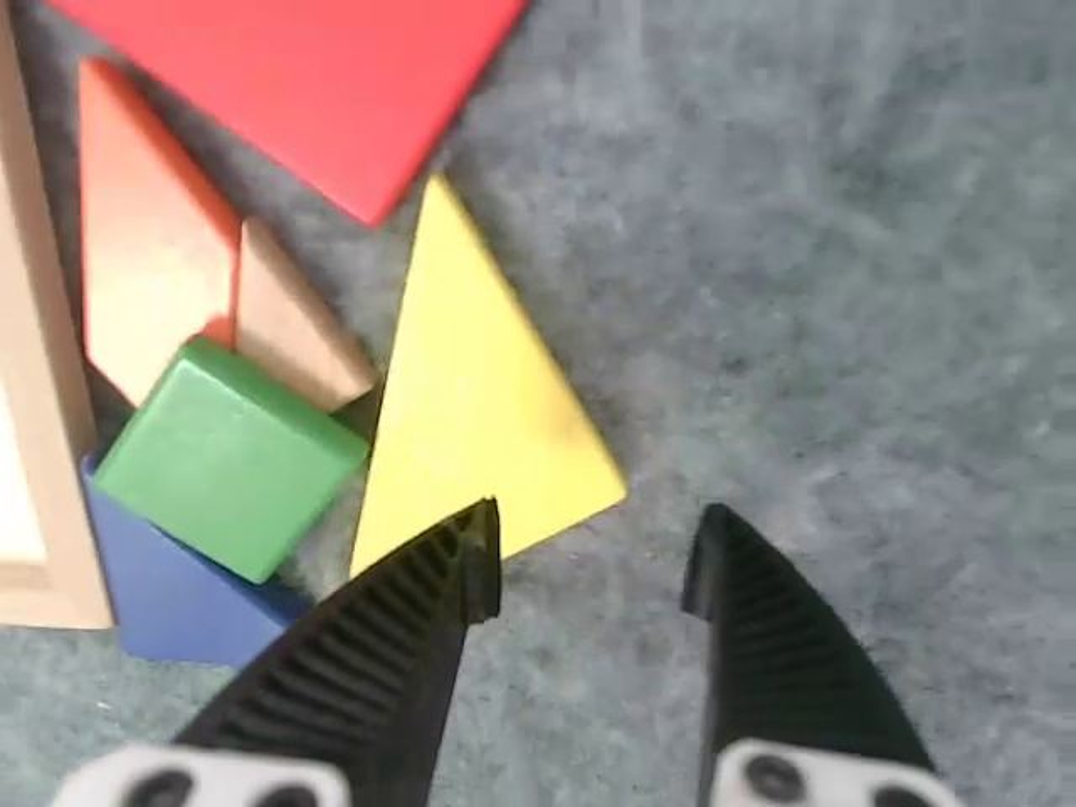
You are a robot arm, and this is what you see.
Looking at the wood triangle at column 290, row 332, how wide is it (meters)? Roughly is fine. Probably around 0.02 m.
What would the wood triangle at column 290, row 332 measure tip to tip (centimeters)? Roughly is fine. My estimate is 3 cm.
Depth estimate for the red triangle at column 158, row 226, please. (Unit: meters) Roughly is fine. About 0.13 m from the camera.
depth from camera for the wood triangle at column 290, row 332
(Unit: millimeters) Its depth is about 141 mm.
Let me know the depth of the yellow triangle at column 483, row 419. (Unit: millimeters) It's about 150 mm away.
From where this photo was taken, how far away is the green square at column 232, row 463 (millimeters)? 144 mm from the camera.
